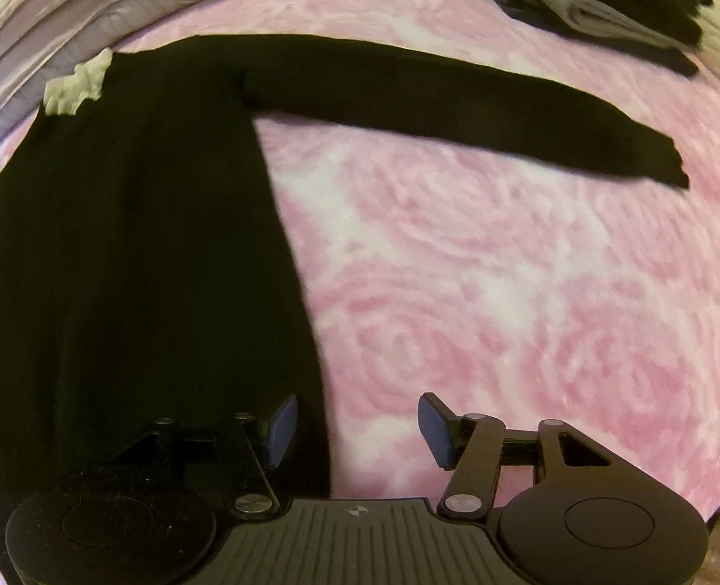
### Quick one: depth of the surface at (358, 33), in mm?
I'd estimate 325 millimeters.

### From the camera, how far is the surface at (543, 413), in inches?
Around 7.3 inches.

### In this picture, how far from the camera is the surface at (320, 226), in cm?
23.9 centimeters from the camera.

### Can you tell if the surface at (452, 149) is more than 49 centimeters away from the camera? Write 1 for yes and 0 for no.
0

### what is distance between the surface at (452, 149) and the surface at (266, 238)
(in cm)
Around 15.4 centimeters.

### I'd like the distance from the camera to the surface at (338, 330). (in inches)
Maybe 8.4 inches.

